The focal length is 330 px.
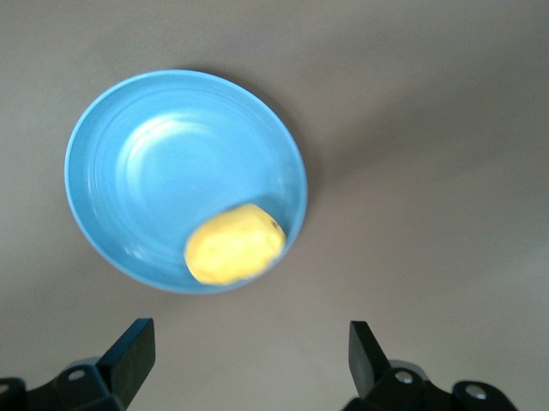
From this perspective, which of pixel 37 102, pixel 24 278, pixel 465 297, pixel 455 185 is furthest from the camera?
pixel 465 297

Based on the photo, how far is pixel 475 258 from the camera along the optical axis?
0.345 metres

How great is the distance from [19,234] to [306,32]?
322 mm

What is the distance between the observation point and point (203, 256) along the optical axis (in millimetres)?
280

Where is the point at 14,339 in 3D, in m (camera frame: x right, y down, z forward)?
(-0.292, 0.148, 0.367)

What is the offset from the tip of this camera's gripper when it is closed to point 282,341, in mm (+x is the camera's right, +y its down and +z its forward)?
(18, 95, 217)

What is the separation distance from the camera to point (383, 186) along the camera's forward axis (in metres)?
0.310

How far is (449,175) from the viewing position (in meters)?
0.308

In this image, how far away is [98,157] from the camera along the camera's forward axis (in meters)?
0.278

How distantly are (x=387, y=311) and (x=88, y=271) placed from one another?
0.321 m

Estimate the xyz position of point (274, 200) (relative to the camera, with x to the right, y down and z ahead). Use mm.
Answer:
(-2, -6, 304)

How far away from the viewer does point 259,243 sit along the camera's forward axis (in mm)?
280

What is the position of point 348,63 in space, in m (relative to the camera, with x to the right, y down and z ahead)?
(0.058, -0.116, 0.267)

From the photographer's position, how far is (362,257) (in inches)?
13.37

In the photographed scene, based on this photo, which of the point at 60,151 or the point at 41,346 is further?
the point at 41,346

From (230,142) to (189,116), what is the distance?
40 mm

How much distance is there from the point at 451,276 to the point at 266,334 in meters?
0.212

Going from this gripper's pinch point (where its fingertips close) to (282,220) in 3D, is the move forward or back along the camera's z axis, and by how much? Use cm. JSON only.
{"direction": "forward", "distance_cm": 14.3}

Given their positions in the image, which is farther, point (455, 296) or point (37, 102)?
point (455, 296)

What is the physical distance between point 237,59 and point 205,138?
69mm

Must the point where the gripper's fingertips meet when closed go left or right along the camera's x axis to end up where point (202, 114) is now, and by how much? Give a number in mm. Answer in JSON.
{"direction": "left", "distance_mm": 51}

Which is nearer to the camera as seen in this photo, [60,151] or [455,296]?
[60,151]

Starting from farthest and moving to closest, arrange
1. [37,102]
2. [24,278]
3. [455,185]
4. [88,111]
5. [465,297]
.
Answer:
[465,297], [24,278], [455,185], [37,102], [88,111]

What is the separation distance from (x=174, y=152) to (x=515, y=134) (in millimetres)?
304

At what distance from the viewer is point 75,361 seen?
0.383 meters

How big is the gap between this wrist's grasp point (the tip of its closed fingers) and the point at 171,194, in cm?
17.8

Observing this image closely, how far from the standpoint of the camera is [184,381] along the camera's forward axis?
15.78 inches
